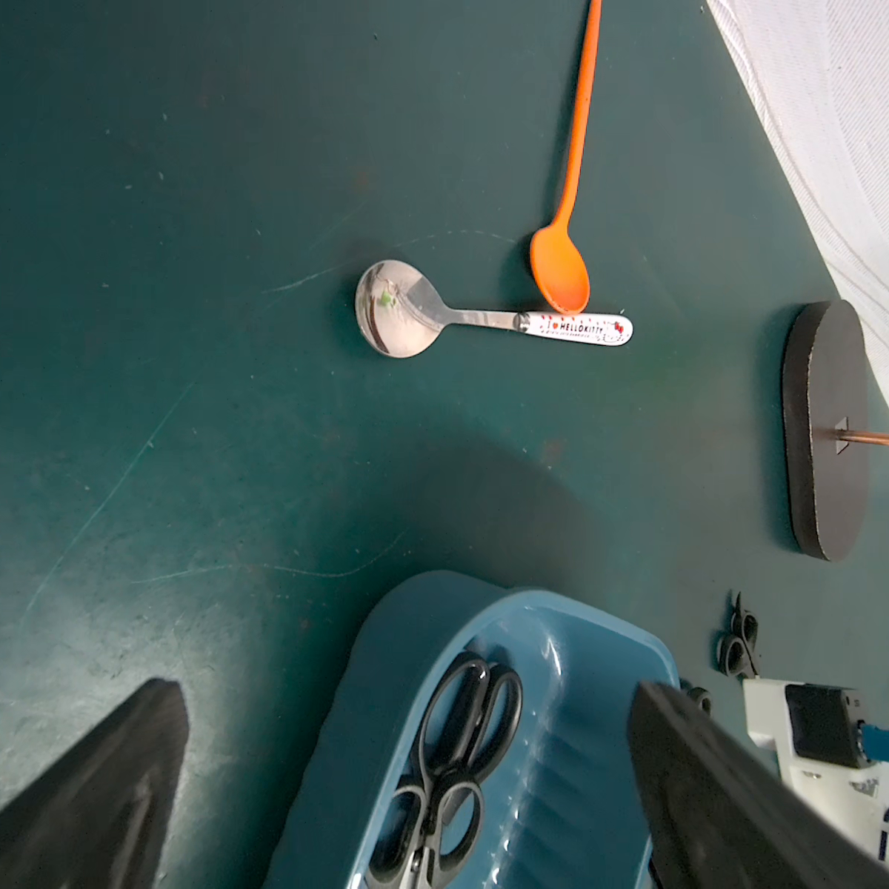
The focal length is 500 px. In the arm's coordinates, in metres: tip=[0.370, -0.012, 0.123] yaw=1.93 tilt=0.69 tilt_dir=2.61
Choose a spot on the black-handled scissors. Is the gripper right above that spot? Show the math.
Black-handled scissors: pixel (458, 757)
Where the gripper would land: (253, 560)
Gap right in the image ≈ 0.088 m
Gap up in the image ≈ -0.098 m
Image right, in the arm's axes = (cos(yaw), sin(yaw)) = (cos(1.93), sin(1.93)) = (-0.352, 0.936)
Image up, in the arm's axes = (-sin(yaw), cos(yaw)) = (-0.936, -0.352)
Move = gap right × image right + gap up × image up = 0.088 × (-0.352, 0.936) + (-0.098) × (-0.936, -0.352) = (0.061, 0.117) m
New position = tip + move = (0.370, -0.012) + (0.061, 0.117) = (0.431, 0.105) m
Length of the move = √(0.061² + 0.117²) = 0.132 m
Lined up (within 0.02 m)? 0.132 ≥ 0.02, so no
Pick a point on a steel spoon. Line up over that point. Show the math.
Steel spoon: pixel (404, 316)
Where the gripper would land: (253, 560)
Gap right in the image ≈ 0.056 m
Gap up in the image ≈ 0.087 m
Image right, in the arm's axes = (cos(yaw), sin(yaw)) = (cos(1.93), sin(1.93)) = (-0.352, 0.936)
Image up, in the arm's axes = (-sin(yaw), cos(yaw)) = (-0.936, -0.352)
Move = gap right × image right + gap up × image up = 0.056 × (-0.352, 0.936) + 0.087 × (-0.936, -0.352) = (-0.101, 0.022) m
New position = tip + move = (0.370, -0.012) + (-0.101, 0.022) = (0.269, 0.010) m
Length of the move = √((-0.101)² + 0.022²) = 0.103 m
Already lined up (within 0.02 m)? 0.103 ≥ 0.02, so no
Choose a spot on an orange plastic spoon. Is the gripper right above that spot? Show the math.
Orange plastic spoon: pixel (557, 264)
Where the gripper would land: (253, 560)
Gap right in the image ≈ 0.150 m
Gap up in the image ≈ 0.120 m
Image right, in the arm's axes = (cos(yaw), sin(yaw)) = (cos(1.93), sin(1.93)) = (-0.352, 0.936)
Image up, in the arm's axes = (-sin(yaw), cos(yaw)) = (-0.936, -0.352)
Move = gap right × image right + gap up × image up = 0.150 × (-0.352, 0.936) + 0.120 × (-0.936, -0.352) = (-0.165, 0.098) m
New position = tip + move = (0.370, -0.012) + (-0.165, 0.098) = (0.205, 0.086) m
Length of the move = √((-0.165)² + 0.098²) = 0.192 m
Lined up (within 0.02 m)? 0.192 ≥ 0.02, so no
